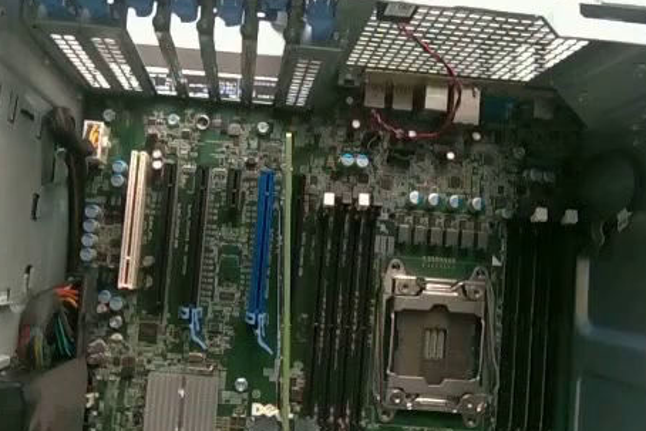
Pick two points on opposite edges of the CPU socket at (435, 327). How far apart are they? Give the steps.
Actual size ~ 8.3 cm
Edge pixels: (432, 410), (437, 279)
Apparent size = sqrt((437 - 432)**2 + (410 - 279)**2) = 131 px
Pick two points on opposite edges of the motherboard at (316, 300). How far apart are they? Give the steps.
Actual size ~ 30.1 cm
Edge pixels: (99, 290), (565, 312)
Apparent size = sqrt((565 - 99)**2 + (312 - 290)**2) = 467 px
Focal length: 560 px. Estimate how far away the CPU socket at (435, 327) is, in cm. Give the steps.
Distance from the camera = focal length * actual size / apparent size = 560 * 8.3 / 131 = 35.5 cm
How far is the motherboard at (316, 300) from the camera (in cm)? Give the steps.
Distance from the camera = focal length * actual size / apparent size = 560 * 30.1 / 467 = 36.1 cm
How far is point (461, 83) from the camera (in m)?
0.340
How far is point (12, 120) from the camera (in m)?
0.262
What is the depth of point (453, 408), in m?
0.353
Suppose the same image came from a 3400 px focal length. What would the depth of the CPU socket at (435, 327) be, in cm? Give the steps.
Distance from the camera = focal length * actual size / apparent size = 3400 * 8.3 / 131 = 215.4 cm
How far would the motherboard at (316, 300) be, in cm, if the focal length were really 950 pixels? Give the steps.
Distance from the camera = focal length * actual size / apparent size = 950 * 30.1 / 467 = 61.2 cm
